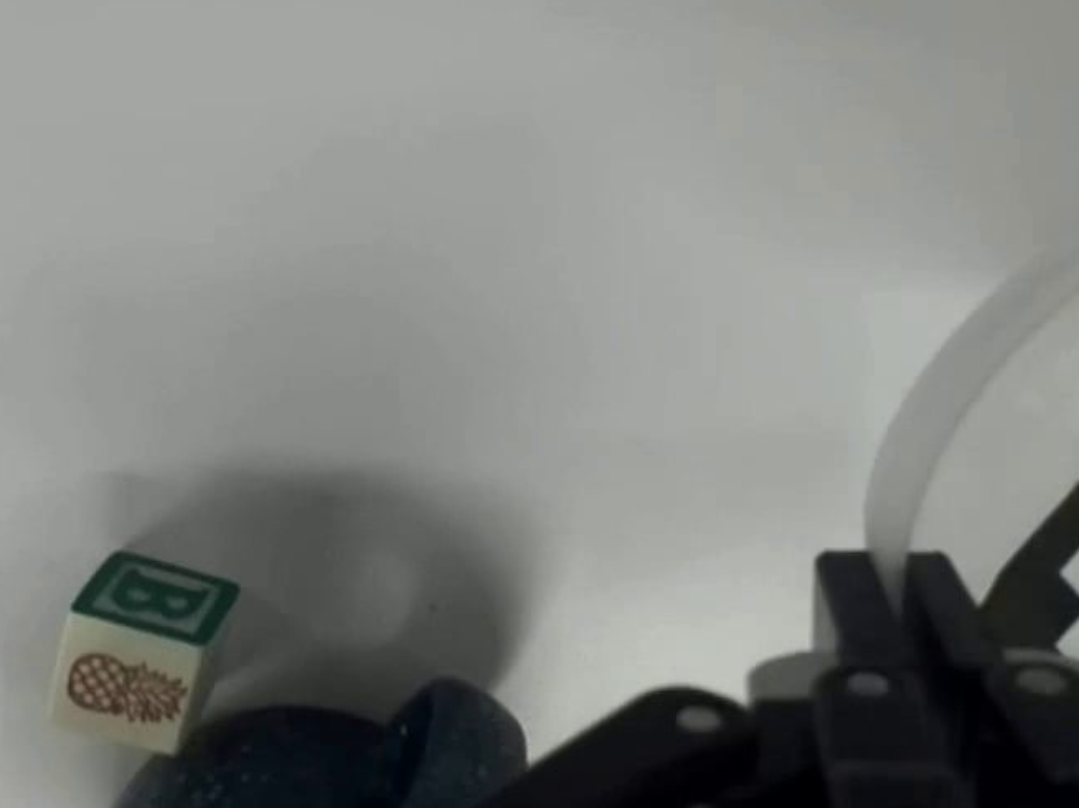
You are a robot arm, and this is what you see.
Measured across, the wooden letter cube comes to 1.3 inches.
